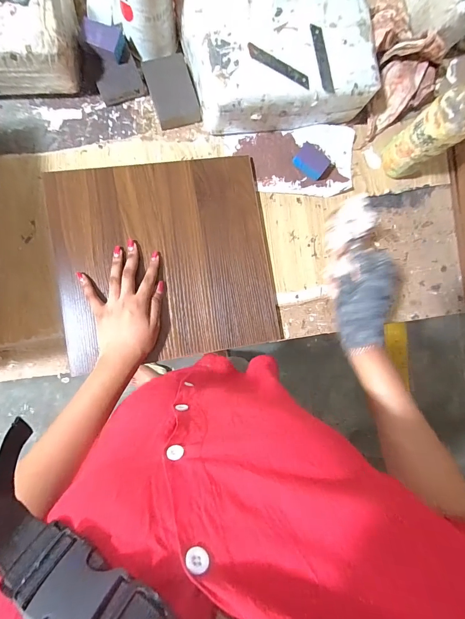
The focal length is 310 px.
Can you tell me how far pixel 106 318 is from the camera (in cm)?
45.3

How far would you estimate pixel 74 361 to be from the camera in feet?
1.525

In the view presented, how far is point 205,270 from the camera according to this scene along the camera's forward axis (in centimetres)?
50.1

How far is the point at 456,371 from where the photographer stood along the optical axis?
5.241ft

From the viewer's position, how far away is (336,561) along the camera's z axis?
163mm

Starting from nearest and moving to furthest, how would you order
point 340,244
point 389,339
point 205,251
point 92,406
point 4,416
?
point 92,406 → point 340,244 → point 205,251 → point 4,416 → point 389,339

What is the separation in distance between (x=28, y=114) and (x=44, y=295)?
0.301m

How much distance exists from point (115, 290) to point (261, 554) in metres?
0.383

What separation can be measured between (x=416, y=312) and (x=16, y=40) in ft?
2.452

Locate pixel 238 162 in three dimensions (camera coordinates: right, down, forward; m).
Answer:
(0.010, -0.250, 0.518)

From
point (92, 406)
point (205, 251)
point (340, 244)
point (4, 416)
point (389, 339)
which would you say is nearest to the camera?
point (92, 406)

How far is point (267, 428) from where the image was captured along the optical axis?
24.5cm

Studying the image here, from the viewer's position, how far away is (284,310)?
530 millimetres

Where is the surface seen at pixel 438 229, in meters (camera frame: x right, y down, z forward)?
(0.402, -0.156, 0.596)

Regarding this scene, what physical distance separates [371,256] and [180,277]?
0.949ft

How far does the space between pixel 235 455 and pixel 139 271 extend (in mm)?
350

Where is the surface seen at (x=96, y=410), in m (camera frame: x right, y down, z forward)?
(-0.172, 0.128, 0.387)

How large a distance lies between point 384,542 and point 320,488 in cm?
4.1

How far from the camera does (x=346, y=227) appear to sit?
456 millimetres

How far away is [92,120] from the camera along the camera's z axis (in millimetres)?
509

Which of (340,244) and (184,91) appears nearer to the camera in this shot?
(340,244)

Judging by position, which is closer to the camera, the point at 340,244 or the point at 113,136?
the point at 340,244

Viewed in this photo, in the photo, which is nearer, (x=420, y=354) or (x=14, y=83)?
(x=14, y=83)
